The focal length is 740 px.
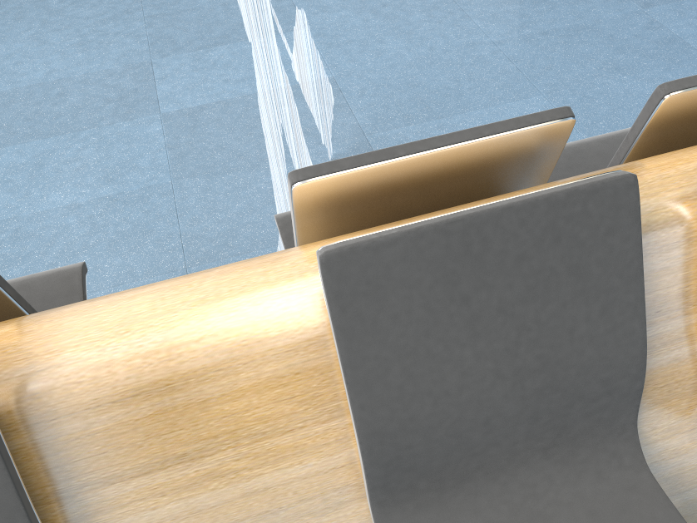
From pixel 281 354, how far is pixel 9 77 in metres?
2.88

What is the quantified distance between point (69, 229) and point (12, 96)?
1075 millimetres

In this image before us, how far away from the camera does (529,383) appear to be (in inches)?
45.4

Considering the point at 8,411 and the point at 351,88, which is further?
the point at 351,88

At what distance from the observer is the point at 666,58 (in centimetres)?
302

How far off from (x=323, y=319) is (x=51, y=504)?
49cm

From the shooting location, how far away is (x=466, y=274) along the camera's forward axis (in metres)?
1.07

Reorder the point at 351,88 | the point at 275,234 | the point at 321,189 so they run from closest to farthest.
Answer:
1. the point at 321,189
2. the point at 275,234
3. the point at 351,88

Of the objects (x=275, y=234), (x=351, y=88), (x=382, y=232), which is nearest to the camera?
(x=382, y=232)

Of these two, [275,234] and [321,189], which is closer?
[321,189]

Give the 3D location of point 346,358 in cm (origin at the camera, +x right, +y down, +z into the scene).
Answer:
(0, 14, 107)

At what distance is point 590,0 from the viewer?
346 centimetres

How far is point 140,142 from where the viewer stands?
9.57ft

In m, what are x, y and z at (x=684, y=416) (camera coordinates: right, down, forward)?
(0.63, 0.29, 1.35)

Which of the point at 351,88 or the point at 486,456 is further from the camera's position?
the point at 351,88

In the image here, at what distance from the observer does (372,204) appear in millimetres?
1271

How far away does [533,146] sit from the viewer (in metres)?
1.25

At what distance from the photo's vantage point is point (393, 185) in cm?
124

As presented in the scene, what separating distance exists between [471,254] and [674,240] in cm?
39

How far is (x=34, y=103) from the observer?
322cm

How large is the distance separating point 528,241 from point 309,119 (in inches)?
77.8

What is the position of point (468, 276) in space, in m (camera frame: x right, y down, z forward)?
(0.18, 0.02, 1.07)

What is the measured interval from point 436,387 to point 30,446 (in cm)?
60
